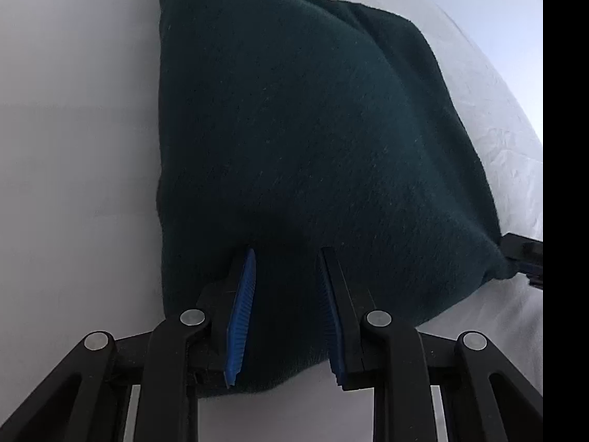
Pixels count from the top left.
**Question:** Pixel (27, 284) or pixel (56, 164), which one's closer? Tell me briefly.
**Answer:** Pixel (27, 284) is closest.

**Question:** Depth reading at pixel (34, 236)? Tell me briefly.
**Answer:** I'd say 140mm.

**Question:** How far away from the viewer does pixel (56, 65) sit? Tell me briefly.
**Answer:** It's roughly 180mm from the lens.

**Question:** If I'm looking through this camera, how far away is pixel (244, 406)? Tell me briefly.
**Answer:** I'd estimate 158mm.

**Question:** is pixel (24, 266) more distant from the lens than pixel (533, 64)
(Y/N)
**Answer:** N

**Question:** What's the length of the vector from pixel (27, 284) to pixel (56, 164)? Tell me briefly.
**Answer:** They're about 73mm apart.

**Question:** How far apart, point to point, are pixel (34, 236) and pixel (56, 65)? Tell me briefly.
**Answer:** Approximately 133mm.

